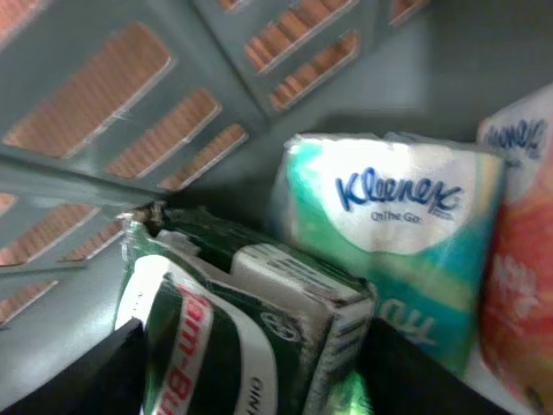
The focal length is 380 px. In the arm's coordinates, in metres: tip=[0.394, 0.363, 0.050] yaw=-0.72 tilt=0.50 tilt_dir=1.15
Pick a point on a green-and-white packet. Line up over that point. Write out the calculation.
Green-and-white packet: pixel (227, 334)
Where the gripper would land: (247, 340)
Gap right in the image ~ 0.000 m
Gap up in the image ~ 0.009 m
Image right, in the arm's axes = (cos(yaw), sin(yaw)) = (cos(-0.72), sin(-0.72)) = (0.752, -0.659)
Image up, in the arm's axes = (-sin(yaw), cos(yaw)) = (0.659, 0.752)
Move = gap right * image right + gap up * image up = 0.000 * (0.752, -0.659) + 0.009 * (0.659, 0.752) = (0.006, 0.007) m
New position = tip + move = (0.394, 0.363) + (0.006, 0.007) = (0.400, 0.370) m
Length of the move = sqrt(0.006**2 + 0.007**2) = 0.009 m
Already lined up (within 0.02 m)? 0.009 < 0.02, so yes
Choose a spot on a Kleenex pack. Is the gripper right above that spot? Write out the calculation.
Kleenex pack: pixel (399, 231)
Where the gripper would land: (247, 340)
Gap right in the image ~ 0.034 m
Gap up in the image ~ 0.029 m
Image right, in the arm's axes = (cos(yaw), sin(yaw)) = (cos(-0.72), sin(-0.72)) = (0.752, -0.659)
Image up, in the arm's axes = (-sin(yaw), cos(yaw)) = (0.659, 0.752)
Move = gap right * image right + gap up * image up = 0.034 * (0.752, -0.659) + 0.029 * (0.659, 0.752) = (0.045, -0.001) m
New position = tip + move = (0.394, 0.363) + (0.045, -0.001) = (0.439, 0.362) m
Length of the move = sqrt(0.045**2 + (-0.001)**2) = 0.045 m
Lined up (within 0.02 m)? 0.045 >= 0.02, so no
